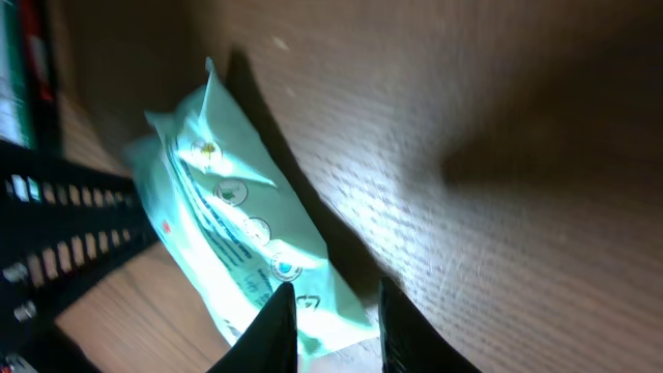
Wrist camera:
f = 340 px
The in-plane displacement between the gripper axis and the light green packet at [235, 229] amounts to 1.4 in left and 0.0 in up.
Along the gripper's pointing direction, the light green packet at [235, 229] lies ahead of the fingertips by 1.6 in.
